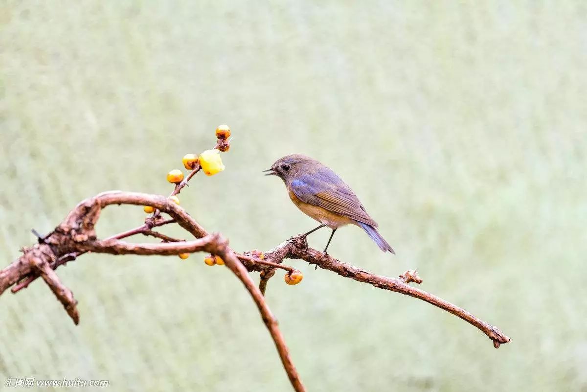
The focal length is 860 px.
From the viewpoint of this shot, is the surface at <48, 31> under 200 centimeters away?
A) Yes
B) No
A
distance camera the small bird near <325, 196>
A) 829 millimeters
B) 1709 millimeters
A
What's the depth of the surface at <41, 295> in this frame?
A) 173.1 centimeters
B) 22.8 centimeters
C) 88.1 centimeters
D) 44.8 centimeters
C
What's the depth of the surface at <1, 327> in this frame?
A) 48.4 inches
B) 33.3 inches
B
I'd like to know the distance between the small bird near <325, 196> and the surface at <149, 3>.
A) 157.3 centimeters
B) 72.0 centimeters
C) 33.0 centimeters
C
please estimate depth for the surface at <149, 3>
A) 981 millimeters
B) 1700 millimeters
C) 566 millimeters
A
